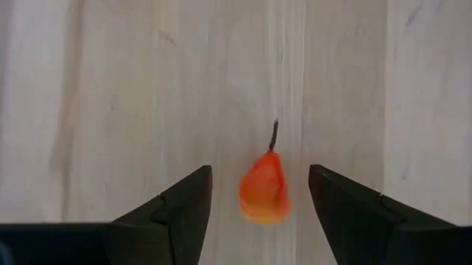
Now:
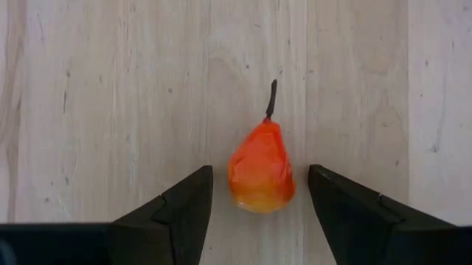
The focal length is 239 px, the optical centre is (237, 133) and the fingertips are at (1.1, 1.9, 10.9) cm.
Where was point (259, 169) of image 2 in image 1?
[262, 191]
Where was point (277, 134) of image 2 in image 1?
[277, 163]
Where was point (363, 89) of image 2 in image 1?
[348, 125]
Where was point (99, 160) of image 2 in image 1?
[135, 175]
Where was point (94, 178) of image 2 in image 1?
[131, 190]
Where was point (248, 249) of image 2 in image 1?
[251, 255]
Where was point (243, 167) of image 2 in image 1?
[250, 188]
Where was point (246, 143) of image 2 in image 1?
[253, 170]
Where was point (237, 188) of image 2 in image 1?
[245, 205]
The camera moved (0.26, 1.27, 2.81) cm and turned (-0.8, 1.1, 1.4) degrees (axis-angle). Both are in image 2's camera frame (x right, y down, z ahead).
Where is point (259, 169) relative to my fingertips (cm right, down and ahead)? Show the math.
Match in image 1: (262, 191)
Lens distortion: small
Without the rotation = (262, 191) rotated by (0.8, -1.1, -1.4) degrees = (259, 187)
Parallax in y = 187 − 169 = 18 px
Pixels from centre = 187 − 133 = 54 px
Depth = (focal length × move down − pixels from centre × move ahead) ÷ parallax = (239 × 1.27 − 54 × 2.81) ÷ 18 = (303.53 − 151.74) ÷ 18 = 151.79 ÷ 18 = 8.4 cm
Right of the camera = (x − centre x) × depth ÷ focal length = (259 − 237) × 8.4 ÷ 239 = 0.8 cm
Down from the camera = (y − centre y) × depth ÷ focal length = (169 − 133) × 8.4 ÷ 239 = 1.3 cm
From the fingertips = (right, down, depth) − fingertips = (0.8, 1.3, 8.4) − (1.1, 1.9, 10.9) = (-0.3, -0.6, -2.5) cm
If I closed now, would that point be between the fingertips? maybe
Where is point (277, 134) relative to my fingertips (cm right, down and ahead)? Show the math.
Match in image 1: (277, 163)
Lens distortion: small
Without the rotation = (277, 163) rotated by (0.8, -1.1, -1.4) degrees = (273, 159)
Parallax in y = 159 − 134 = 25 px
Pixels from centre = 159 − 133 = 26 px
Depth = (focal length × move down − pixels from centre × move ahead) ÷ parallax = (239 × 1.27 − 26 × 2.81) ÷ 25 = (303.53 − 73.06) ÷ 25 = 230.47 ÷ 25 = 9.2 cm
Right of the camera = (x − centre x) × depth ÷ focal length = (277 − 237) × 9.2 ÷ 239 = 1.5 cm
Down from the camera = (y − centre y) × depth ÷ focal length = (134 − 133) × 9.2 ÷ 239 = 0.0 cm
From the fingertips = (right, down, depth) − fingertips = (1.5, 0.0, 9.2) − (1.1, 1.9, 10.9) = (0.4, -1.9, -1.7) cm
If I closed now, would that point be between the fingertips? no
